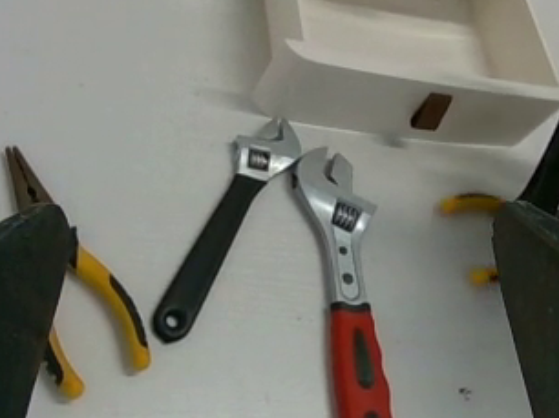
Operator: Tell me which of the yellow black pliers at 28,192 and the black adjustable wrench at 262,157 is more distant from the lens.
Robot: The black adjustable wrench is more distant.
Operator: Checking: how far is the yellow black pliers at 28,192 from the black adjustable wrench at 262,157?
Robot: My estimate is 15.9cm.
